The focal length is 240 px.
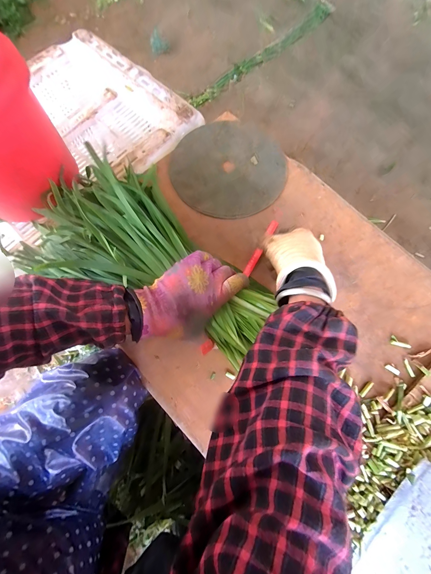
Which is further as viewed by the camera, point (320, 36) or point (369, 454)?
point (320, 36)

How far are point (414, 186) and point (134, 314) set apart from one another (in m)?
1.094

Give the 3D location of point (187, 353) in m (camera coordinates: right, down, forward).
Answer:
(-0.040, 0.096, 0.354)

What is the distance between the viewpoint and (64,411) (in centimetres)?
29.1

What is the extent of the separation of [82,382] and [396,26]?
1.904m

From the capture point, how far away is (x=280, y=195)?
43.8 cm

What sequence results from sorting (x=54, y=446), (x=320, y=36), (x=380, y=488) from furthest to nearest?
1. (x=320, y=36)
2. (x=380, y=488)
3. (x=54, y=446)

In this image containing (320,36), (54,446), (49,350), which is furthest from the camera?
(320,36)

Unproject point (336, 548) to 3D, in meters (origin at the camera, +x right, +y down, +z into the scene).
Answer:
(0.074, 0.160, 0.149)

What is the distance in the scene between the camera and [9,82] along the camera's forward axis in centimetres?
29.1

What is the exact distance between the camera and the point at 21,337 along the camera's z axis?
0.233 m

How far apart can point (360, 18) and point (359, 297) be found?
60.39 inches

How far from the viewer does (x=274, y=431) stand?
0.180 metres

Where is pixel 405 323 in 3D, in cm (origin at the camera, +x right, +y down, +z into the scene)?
(29.7, 5.7, 38.3)

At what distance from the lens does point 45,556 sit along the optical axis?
0.261 metres

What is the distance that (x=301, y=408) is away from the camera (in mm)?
190

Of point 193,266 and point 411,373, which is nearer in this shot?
point 193,266

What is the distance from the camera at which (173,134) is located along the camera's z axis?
1.606 ft

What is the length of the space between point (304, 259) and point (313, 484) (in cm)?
19.3

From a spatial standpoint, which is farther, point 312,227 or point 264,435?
point 312,227

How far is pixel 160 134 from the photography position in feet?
1.599

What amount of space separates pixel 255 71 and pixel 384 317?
1.200 m

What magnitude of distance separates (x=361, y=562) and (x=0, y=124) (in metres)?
0.691
